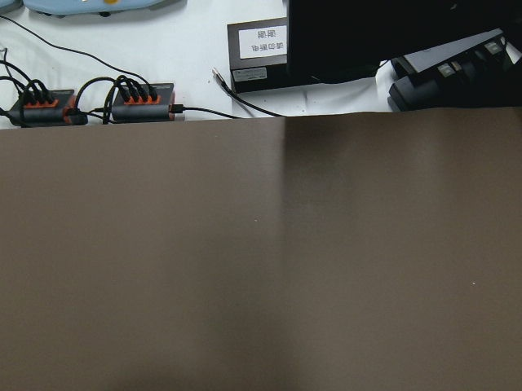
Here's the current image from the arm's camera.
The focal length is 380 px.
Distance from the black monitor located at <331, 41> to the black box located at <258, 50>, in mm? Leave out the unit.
174
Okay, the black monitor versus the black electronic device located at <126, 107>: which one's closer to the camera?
black monitor
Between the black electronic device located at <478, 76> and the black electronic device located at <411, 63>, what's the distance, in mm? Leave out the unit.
98
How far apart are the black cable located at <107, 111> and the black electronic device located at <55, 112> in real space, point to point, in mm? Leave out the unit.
113
